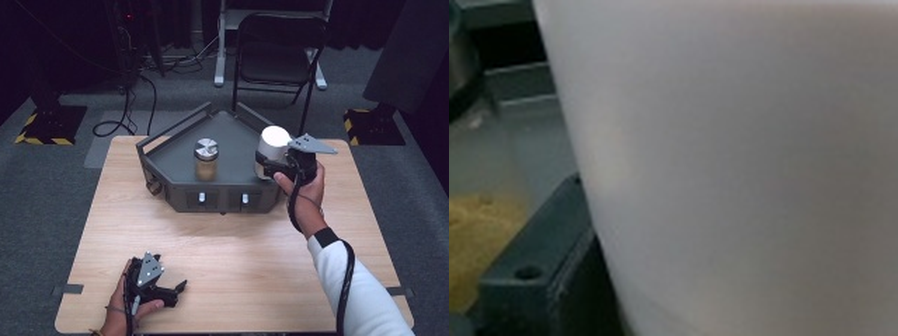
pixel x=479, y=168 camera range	150mm
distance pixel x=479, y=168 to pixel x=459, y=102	17mm
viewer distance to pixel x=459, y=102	139mm
